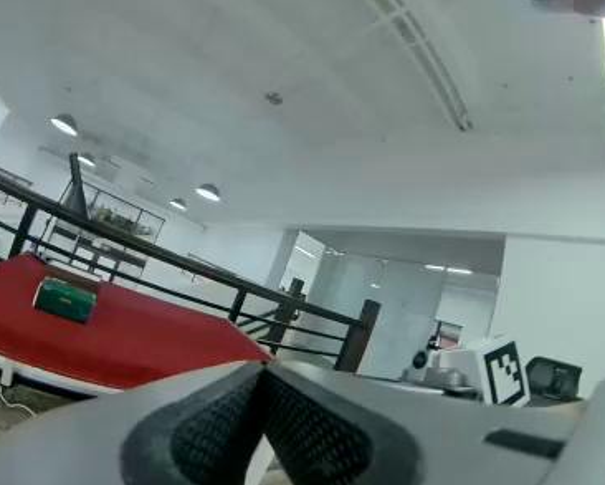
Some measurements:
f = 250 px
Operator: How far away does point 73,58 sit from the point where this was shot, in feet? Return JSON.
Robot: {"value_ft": 9.1}
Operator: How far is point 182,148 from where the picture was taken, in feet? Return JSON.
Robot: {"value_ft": 17.1}
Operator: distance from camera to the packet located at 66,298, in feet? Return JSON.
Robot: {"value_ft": 1.7}
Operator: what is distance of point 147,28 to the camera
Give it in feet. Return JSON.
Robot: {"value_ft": 8.0}
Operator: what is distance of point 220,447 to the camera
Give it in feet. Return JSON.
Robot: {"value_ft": 0.2}
